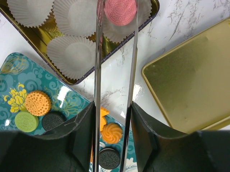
How far apart are the fingertips and the open tin at <64, 78>?

around 10.3 cm

What's the distance between the gripper's fingertips and the pink cookie at <120, 11>?

around 12.8 cm

